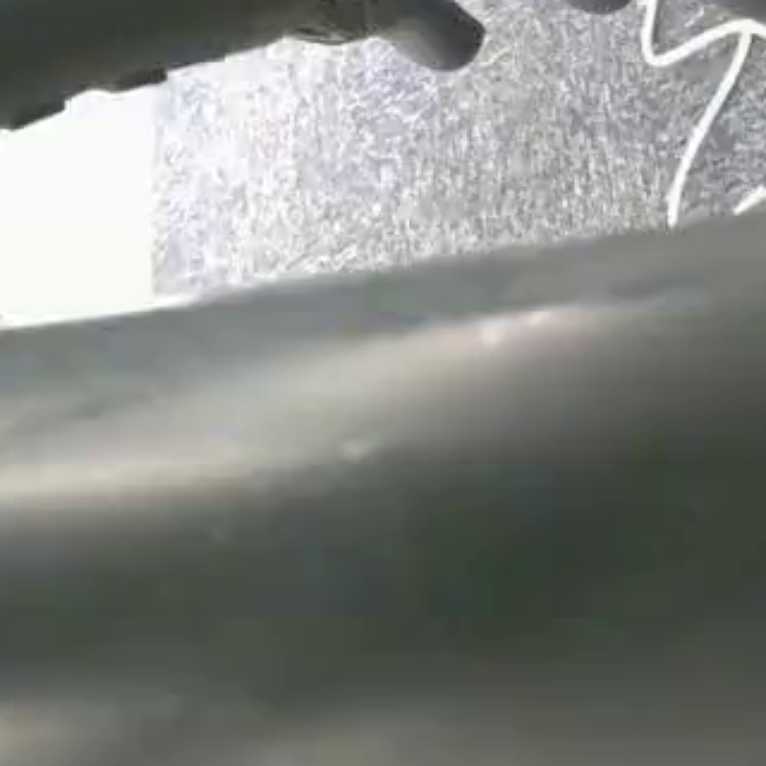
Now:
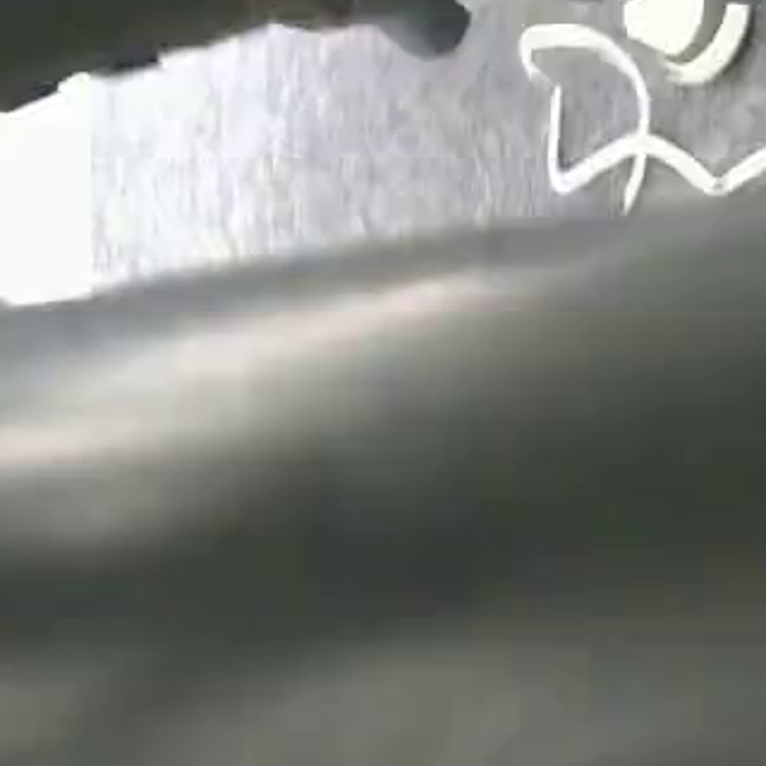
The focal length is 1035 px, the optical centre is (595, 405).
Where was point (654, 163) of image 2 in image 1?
[760, 45]
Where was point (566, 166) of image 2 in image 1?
[661, 47]
